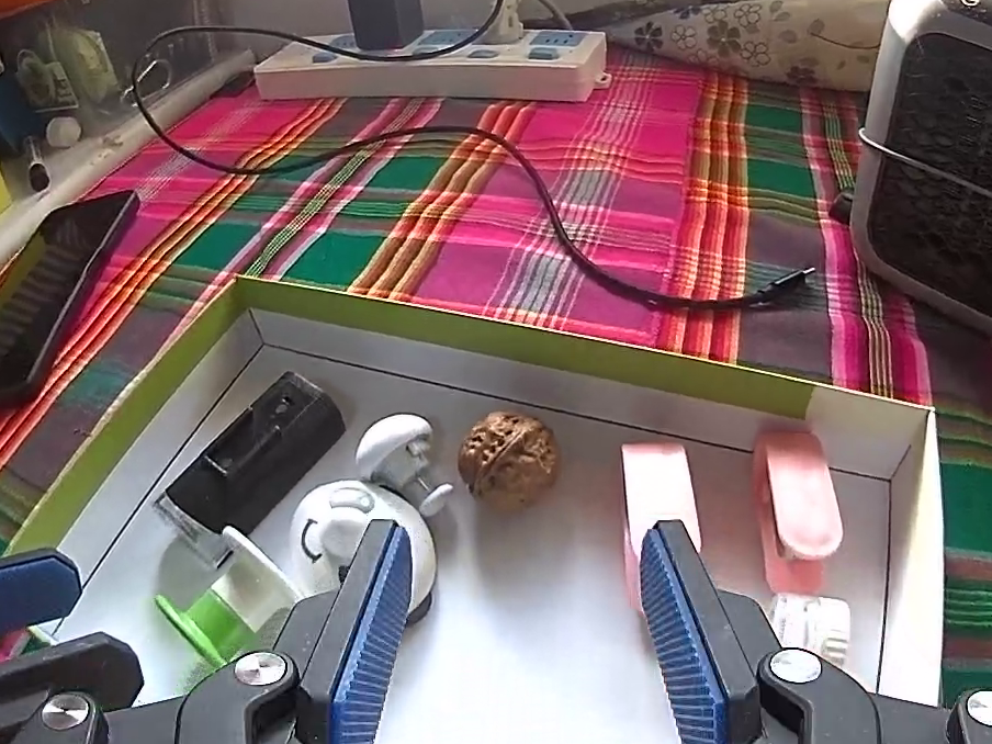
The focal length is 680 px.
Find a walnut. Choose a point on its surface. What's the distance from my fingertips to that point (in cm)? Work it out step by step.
Where the fingertips would meet: pixel (524, 555), depth ≈ 12.9 cm
Walnut: pixel (507, 459), depth ≈ 18.5 cm
Ahead = object depth - fingertip depth = 18.5 - 12.9 = 5.6 cm
Right of the fingertips ≈ -0.4 cm
Down from the fingertips ≈ -1.2 cm
Total distance = √(ahead² + right² + down²) = √(5.6² + (-0.4)² + (-1.2)²) = 5.7 cm
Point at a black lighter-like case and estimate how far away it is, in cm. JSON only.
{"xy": [255, 455], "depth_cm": 19.3}
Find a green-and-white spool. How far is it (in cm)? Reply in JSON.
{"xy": [216, 602], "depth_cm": 15.3}
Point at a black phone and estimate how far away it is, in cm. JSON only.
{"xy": [42, 297], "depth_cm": 28.8}
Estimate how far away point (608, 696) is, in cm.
15.7
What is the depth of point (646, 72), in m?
0.436
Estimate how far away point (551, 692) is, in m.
0.159
